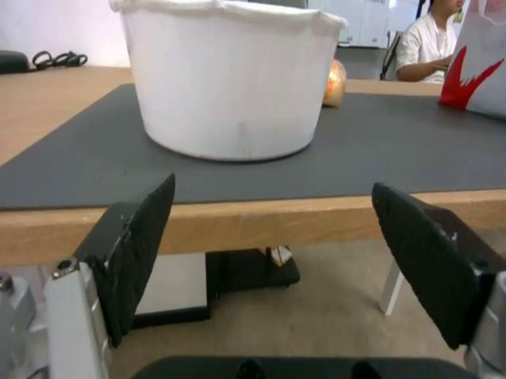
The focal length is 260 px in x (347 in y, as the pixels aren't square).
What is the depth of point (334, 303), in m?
1.191
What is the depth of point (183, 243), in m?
0.199
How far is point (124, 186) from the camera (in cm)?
20.0
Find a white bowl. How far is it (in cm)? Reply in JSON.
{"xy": [231, 75], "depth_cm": 20.2}
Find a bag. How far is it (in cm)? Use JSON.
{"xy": [475, 82], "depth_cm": 47.7}
